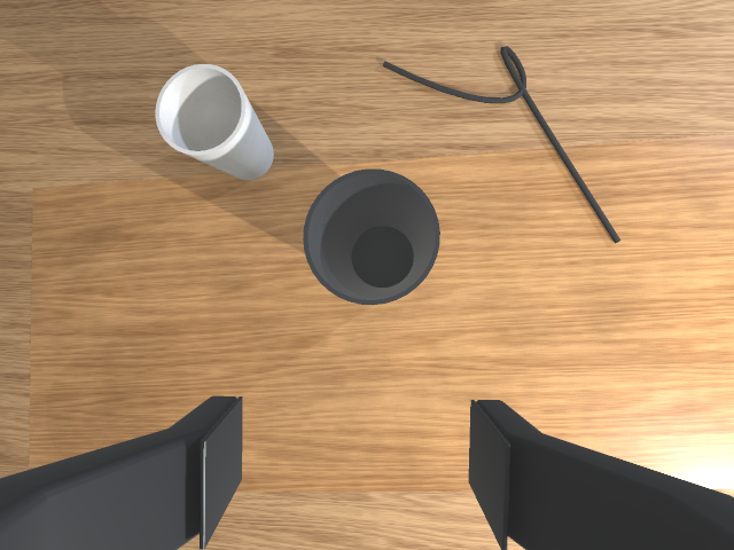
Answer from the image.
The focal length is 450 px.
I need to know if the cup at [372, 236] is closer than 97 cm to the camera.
yes
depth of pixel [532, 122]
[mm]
388
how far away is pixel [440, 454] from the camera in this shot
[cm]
37.5
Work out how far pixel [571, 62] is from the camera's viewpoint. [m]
0.389
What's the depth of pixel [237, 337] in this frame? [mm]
400
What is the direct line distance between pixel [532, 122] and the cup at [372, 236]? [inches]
6.7
